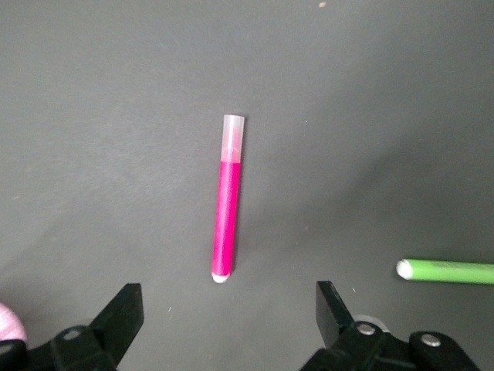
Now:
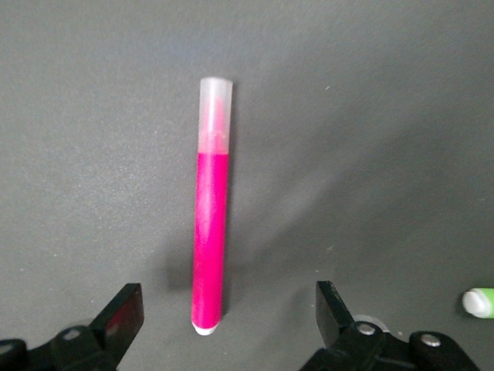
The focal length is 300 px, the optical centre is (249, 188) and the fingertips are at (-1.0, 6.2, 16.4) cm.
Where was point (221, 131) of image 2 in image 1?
[236, 148]
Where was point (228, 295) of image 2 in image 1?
[236, 256]
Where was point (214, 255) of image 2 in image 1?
[229, 228]
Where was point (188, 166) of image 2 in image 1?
[213, 169]
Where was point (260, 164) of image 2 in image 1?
[261, 170]
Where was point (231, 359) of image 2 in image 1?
[238, 303]
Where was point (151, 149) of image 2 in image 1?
[189, 157]
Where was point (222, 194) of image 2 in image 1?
[236, 188]
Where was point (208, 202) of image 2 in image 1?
[226, 193]
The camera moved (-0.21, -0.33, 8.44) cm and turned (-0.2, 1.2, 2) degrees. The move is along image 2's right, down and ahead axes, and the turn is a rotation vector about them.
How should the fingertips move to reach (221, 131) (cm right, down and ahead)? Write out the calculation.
Same point in image 1: (236, 148)
Lens distortion: small, but the parallax is too slight for a reliable depth
Depth ~ 15.4 cm
Right of the camera = (x - centre x) * depth / focal length = (221 - 249) * 15.4 / 300 = -1.4 cm
Down from the camera = (y - centre y) * depth / focal length = (131 - 188) * 15.4 / 300 = -2.9 cm
Offset = (right, down, depth) - fingertips = (-1.4, -2.9, 15.4) - (-1.0, 6.2, 16.4) = (-0.4, -9.1, -1.0) cm
If I closed now, would that point be between the fingertips? no
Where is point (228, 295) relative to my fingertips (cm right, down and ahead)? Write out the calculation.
Same point in image 1: (236, 256)
Lens distortion: small
With the camera's turn undone = (236, 256) rotated by (0.2, -1.2, -2) degrees = (232, 255)
Parallax in y = 255 - 295 = -40 px
Pixels from centre = 255 - 188 = 67 px
Depth = (focal length * move down - pixels from centre * move ahead) / parallax = (300 * (-0.33) - 67 * 8.44) / (-40) = (-99 - 565.48) / (-40) = -664.48 / (-40) = 16.6 cm
Right of the camera = (x - centre x) * depth / focal length = (228 - 249) * 16.6 / 300 = -1.2 cm
Down from the camera = (y - centre y) * depth / focal length = (295 - 188) * 16.6 / 300 = 5.9 cm
Offset = (right, down, depth) - fingertips = (-1.2, 5.9, 16.6) - (-1.0, 6.2, 16.4) = (-0.2, -0.3, 0.2) cm
If I closed now, would that point be between the fingertips? yes
